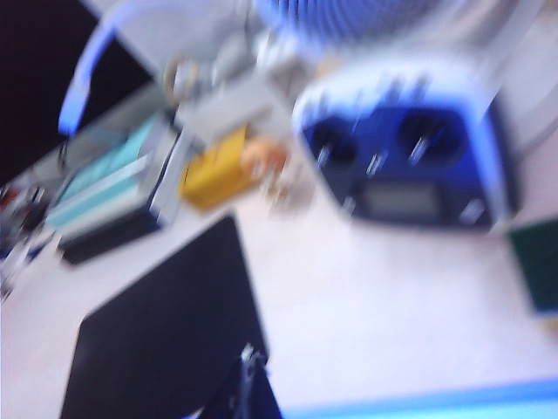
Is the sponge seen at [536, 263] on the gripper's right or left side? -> Right.
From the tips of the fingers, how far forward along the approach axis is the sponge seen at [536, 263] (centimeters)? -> 15.0 cm.
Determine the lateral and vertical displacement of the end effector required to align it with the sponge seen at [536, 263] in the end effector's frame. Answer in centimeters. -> Right 17.5 cm; down 8.9 cm.
